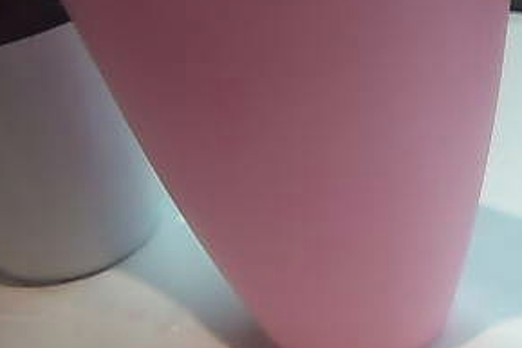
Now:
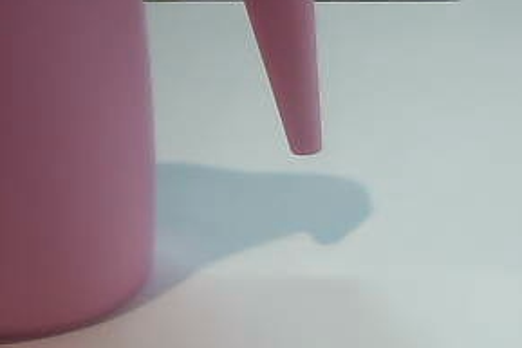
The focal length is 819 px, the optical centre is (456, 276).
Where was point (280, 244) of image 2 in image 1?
out of view
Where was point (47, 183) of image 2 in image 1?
[387, 246]
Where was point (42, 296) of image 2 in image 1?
[355, 339]
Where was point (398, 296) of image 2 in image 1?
out of view
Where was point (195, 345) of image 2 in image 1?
out of view
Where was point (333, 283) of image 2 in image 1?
out of view
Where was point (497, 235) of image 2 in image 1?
out of view
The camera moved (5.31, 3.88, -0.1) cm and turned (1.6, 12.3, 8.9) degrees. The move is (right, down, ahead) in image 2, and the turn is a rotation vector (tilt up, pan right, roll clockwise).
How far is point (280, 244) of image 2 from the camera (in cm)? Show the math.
Same point in image 1: out of view, so can't triangulate
Depth by eye ≈ 37.1 cm
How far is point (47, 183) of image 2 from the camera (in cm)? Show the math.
Same point in image 1: (387, 246)
Lens distortion: small
Without the rotation = (387, 246) rotated by (-1.6, -12.3, -8.9) degrees = (202, 294)
Shift in x = 202 − 47 = 155 px
Pixels from centre = 202 − 456 = -254 px
Depth = (focal length × move right − pixels from centre × move ahead) / shift = (819 × 5.31 − (-254) × (-0.1)) / 155 = (4348.89 − 25.4) / 155 = 4323.49 / 155 = 27.9 cm
